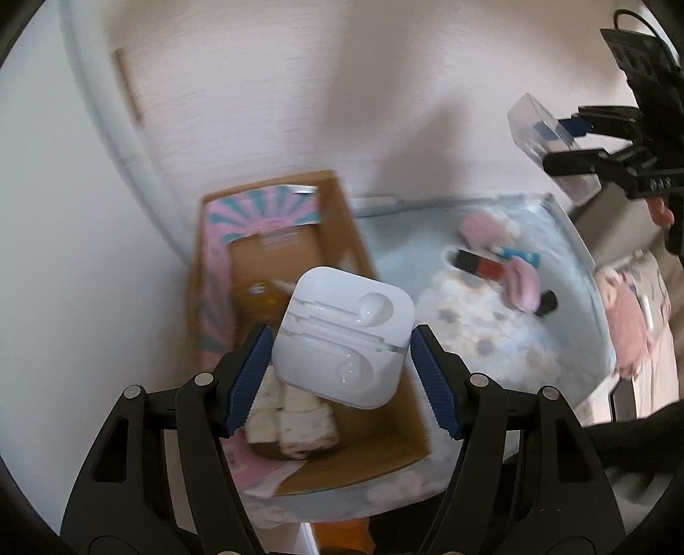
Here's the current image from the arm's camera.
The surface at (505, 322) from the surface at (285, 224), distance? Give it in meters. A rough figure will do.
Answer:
Around 0.37 m.
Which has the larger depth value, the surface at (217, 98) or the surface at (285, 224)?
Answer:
That's the surface at (285, 224).
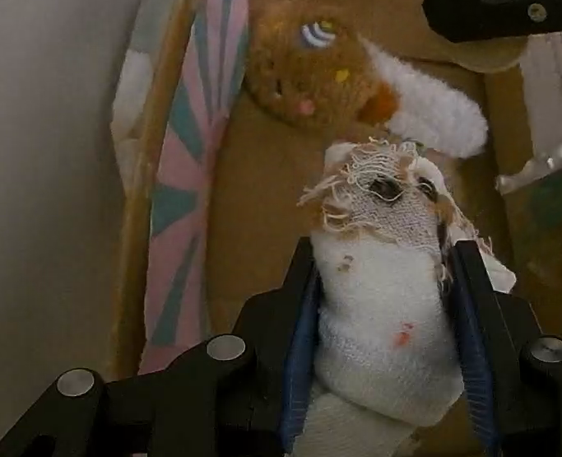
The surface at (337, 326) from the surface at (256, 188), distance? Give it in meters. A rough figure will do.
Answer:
Around 0.16 m.
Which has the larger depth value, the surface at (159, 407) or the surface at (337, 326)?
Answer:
That's the surface at (337, 326).
